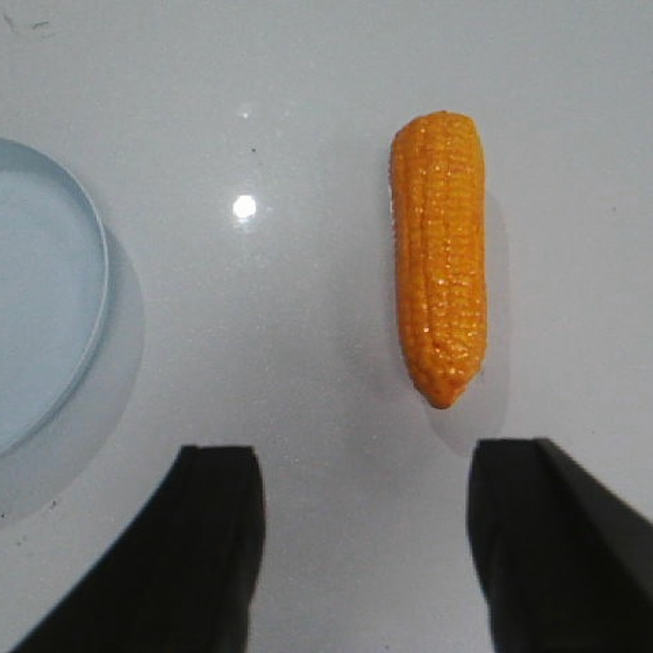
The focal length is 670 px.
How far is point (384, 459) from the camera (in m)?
0.29
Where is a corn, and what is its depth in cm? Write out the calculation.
Location: (438, 163)
Edges: (436, 113), (442, 407)
Size in the image = √((442 - 436)² + (407 - 113)²) = 294 px
Actual size ≈ 13.2 cm
Distance = focal length × actual size / size in the image = 670 × 13.2 / 294 = 30.1 cm
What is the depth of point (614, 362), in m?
0.30
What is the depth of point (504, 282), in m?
0.32
